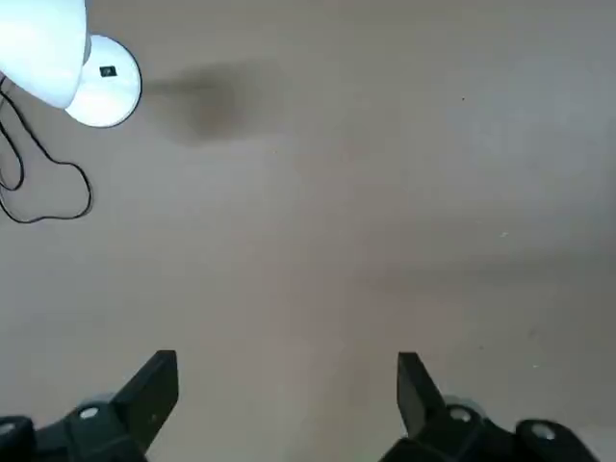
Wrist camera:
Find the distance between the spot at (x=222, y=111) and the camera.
597 millimeters.
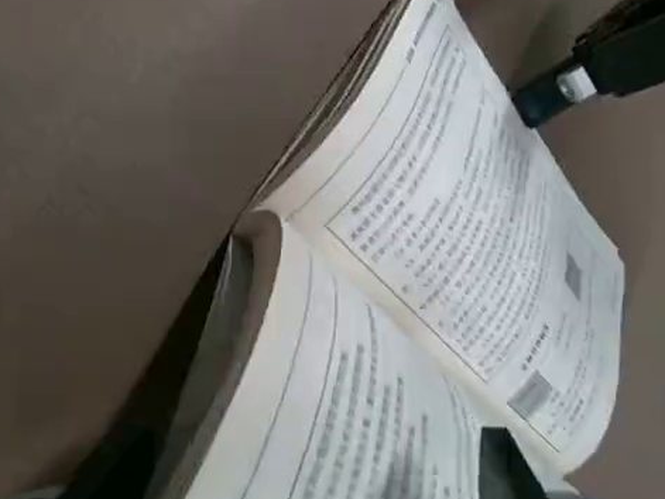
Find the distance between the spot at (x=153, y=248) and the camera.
181 millimeters.
